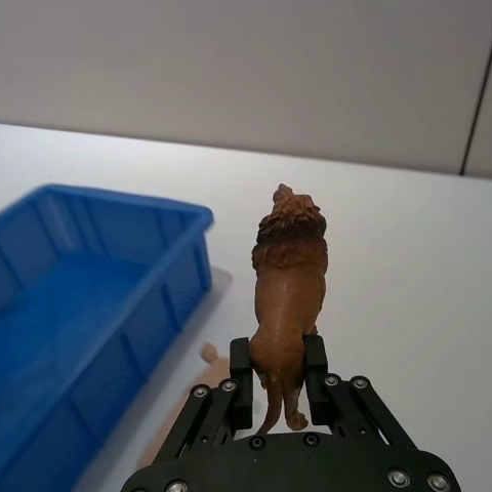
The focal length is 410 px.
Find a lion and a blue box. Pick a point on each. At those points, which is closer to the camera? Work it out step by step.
Lion: pixel (289, 253), depth: about 16.9 cm
Blue box: pixel (68, 294), depth: about 35.0 cm
Depths: 16.9 < 35.0
Closer to the camera: lion
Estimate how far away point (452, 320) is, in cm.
30.6
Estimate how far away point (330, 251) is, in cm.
38.0
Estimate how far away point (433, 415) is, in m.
0.248
